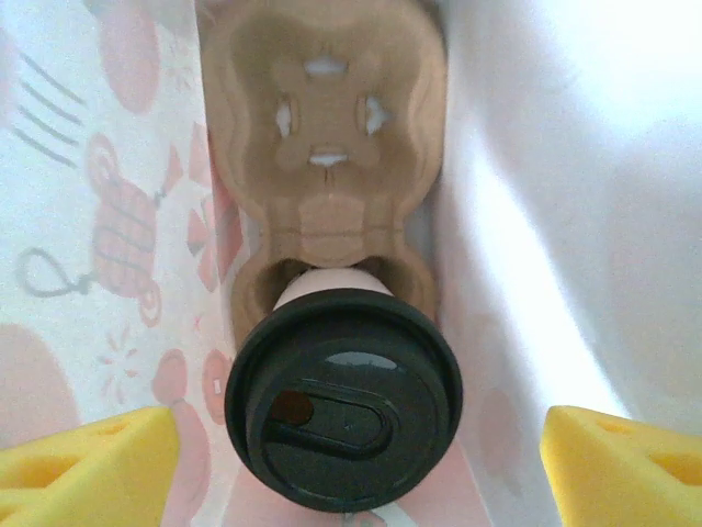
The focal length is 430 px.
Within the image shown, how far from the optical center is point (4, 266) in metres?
0.091

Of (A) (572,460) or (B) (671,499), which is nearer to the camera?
(B) (671,499)

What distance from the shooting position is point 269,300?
0.735ft

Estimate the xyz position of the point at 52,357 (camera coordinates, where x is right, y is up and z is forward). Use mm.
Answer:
(-72, -22, 102)

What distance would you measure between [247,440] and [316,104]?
0.501ft

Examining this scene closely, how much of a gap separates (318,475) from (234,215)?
124 millimetres

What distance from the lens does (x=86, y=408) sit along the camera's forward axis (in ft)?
0.368

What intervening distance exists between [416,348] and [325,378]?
0.107 ft

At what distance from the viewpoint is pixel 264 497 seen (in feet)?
0.597

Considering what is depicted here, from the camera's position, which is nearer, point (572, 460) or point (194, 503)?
point (572, 460)

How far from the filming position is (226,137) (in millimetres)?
197

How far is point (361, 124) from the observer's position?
0.687ft

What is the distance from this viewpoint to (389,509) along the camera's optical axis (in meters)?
0.170

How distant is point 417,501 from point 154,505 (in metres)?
0.120

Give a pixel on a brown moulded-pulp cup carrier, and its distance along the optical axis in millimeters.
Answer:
[324, 165], 216 millimeters

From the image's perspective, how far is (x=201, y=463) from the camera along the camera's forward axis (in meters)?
0.171

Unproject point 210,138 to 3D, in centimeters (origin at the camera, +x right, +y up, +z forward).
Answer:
(-6.5, 5.9, 19.6)

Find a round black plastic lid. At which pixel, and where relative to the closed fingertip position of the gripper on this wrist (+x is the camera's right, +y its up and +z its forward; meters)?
[342,407], offset (-0.005, -0.014, 0.055)

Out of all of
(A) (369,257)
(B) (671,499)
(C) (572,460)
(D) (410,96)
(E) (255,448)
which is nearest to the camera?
(B) (671,499)
